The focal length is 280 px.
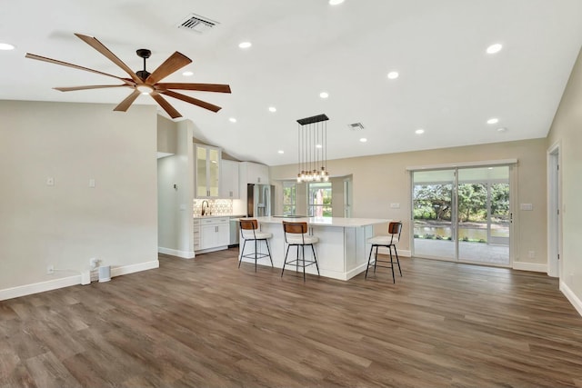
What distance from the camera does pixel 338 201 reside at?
8812 mm

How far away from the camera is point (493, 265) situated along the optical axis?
5383mm

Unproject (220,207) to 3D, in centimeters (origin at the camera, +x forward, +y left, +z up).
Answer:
(770, 193, -37)

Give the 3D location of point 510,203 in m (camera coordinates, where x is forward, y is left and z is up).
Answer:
(5.30, -4.15, -0.17)

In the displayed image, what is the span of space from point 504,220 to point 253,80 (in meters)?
5.32

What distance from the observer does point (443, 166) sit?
586 centimetres

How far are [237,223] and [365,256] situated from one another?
12.2 ft

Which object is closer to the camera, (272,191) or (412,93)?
(412,93)

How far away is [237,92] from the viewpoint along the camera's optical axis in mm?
4492

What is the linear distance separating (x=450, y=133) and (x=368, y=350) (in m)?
4.42

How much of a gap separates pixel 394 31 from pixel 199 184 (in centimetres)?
527

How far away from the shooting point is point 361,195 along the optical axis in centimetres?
690

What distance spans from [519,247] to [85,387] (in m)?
6.50

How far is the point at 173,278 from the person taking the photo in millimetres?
4664

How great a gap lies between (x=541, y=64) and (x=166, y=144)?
6.42m

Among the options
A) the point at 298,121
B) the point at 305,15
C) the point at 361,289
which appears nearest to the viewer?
the point at 305,15

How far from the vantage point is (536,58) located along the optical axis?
3254mm

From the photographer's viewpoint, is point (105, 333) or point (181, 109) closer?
point (105, 333)

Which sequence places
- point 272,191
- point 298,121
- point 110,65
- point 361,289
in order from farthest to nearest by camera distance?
point 272,191 → point 298,121 → point 361,289 → point 110,65

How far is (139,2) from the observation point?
226 cm

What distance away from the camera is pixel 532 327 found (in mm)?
2824

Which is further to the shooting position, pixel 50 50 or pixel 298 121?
pixel 298 121

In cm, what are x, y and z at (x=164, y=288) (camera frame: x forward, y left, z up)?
(413, 187, -139)
